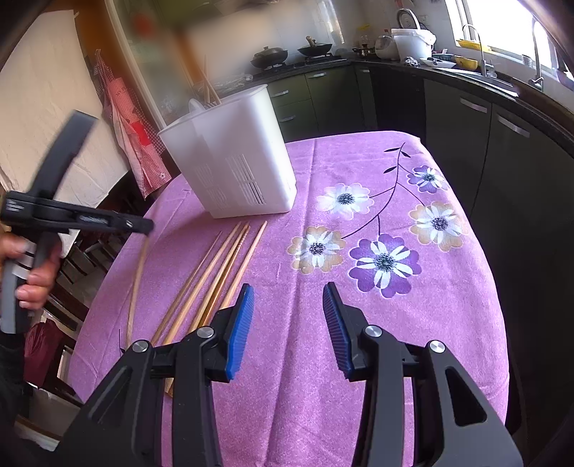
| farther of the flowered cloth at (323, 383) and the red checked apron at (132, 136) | The red checked apron. |
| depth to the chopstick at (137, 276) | 30.0 cm. |
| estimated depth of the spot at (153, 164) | 108.4 cm. |
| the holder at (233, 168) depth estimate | 24.9 cm. |
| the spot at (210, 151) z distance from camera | 23.3 cm. |
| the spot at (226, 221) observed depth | 31.9 cm. |
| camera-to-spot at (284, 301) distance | 20.4 cm. |
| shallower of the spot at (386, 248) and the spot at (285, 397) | The spot at (285, 397). |
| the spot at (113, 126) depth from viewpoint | 90.6 cm. |
